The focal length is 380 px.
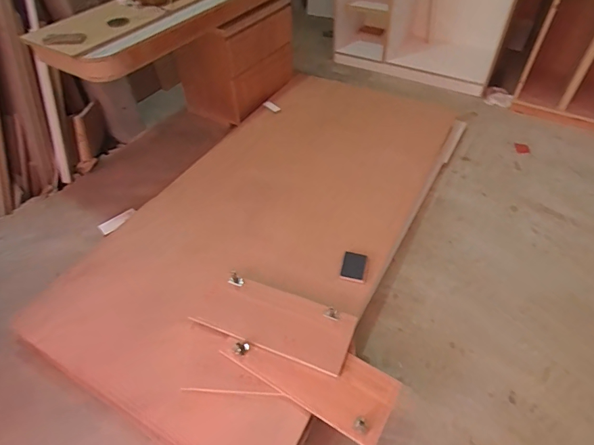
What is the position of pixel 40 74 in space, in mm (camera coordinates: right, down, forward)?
(-1373, -793, 2051)

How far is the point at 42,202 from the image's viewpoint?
7.219ft

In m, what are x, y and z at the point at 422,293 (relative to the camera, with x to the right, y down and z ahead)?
(0.556, 0.316, 1.693)

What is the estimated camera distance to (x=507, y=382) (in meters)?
1.446

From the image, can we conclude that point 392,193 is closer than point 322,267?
No

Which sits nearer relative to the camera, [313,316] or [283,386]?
[283,386]

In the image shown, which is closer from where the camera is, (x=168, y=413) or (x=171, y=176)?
(x=168, y=413)

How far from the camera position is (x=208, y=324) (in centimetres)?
148.2

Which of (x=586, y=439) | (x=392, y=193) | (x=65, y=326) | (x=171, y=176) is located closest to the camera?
(x=586, y=439)

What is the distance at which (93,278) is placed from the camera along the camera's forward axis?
167.6 cm

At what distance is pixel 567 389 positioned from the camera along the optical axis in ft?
4.704

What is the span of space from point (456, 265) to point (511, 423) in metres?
0.702

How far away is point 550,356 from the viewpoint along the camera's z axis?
5.047ft

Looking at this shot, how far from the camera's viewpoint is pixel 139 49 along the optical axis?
179.5 centimetres

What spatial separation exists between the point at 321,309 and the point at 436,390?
52.5 cm

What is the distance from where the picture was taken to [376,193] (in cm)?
206.7

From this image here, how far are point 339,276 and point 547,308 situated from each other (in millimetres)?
956

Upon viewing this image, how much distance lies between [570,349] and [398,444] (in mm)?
858

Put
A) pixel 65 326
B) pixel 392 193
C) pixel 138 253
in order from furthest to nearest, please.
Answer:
pixel 392 193, pixel 138 253, pixel 65 326

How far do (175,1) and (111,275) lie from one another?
145.5 centimetres

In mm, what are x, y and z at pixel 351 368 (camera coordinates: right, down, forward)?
(191, 513, 1340)

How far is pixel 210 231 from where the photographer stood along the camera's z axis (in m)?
1.781

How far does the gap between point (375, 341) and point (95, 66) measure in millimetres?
1715
